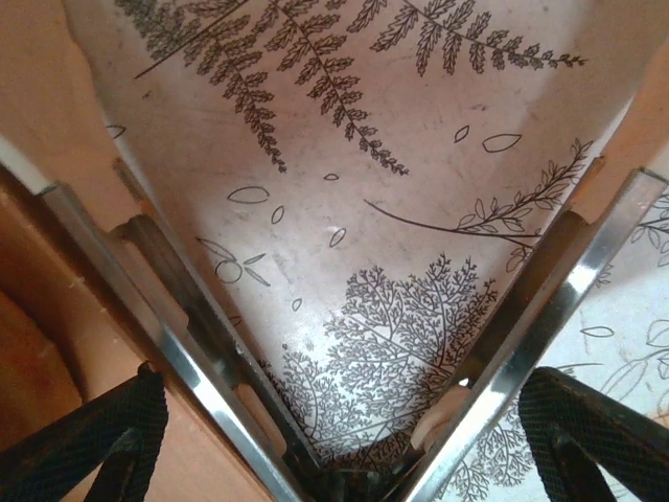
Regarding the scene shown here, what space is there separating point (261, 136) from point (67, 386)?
80mm

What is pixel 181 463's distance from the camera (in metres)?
0.12

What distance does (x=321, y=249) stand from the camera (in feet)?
0.33

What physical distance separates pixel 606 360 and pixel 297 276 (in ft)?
0.29

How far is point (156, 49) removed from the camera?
0.281 feet

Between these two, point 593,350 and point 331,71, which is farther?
point 593,350

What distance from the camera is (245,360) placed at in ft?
0.36

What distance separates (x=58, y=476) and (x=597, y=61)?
12.9 cm

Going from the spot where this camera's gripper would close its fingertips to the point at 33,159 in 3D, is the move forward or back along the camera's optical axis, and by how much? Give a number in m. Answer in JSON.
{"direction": "back", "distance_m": 0.024}

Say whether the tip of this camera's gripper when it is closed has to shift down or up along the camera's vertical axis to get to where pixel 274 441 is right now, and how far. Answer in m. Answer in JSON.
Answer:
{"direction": "down", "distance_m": 0.018}

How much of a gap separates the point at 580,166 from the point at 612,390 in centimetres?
6.8

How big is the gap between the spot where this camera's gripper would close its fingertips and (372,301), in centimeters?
2.4

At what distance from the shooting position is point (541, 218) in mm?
98

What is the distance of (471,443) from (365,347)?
0.04m

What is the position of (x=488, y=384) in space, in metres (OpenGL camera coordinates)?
(0.035, -0.030, -0.093)

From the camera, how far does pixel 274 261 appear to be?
0.10m

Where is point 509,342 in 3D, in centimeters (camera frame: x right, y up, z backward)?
(3.9, -2.0, -9.1)

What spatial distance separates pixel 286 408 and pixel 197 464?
3.4 cm

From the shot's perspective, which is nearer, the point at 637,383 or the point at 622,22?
the point at 622,22

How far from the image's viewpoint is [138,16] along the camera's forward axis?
0.274 ft

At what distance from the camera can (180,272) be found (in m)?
0.10

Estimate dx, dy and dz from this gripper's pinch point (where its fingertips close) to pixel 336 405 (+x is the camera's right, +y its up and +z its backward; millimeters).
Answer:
(-2, -12, -23)

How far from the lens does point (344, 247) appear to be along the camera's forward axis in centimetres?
10.1

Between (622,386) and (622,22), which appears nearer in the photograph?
(622,22)

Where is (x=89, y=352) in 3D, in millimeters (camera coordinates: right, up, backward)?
(-66, -26, -108)
